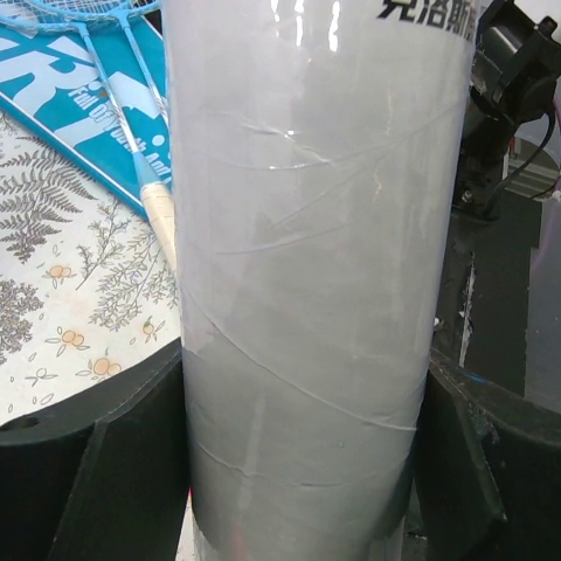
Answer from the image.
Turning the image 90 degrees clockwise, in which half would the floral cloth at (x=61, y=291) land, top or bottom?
Top.
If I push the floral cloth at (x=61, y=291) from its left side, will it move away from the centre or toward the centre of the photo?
Toward the centre.
